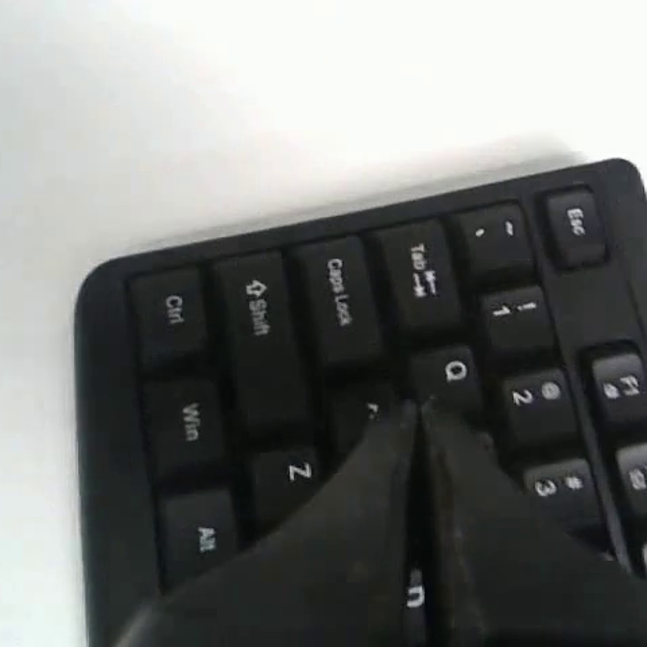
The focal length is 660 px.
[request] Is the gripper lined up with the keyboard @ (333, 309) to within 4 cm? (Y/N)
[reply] Y
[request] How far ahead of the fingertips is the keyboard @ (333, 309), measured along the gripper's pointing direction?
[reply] 41 mm ahead.
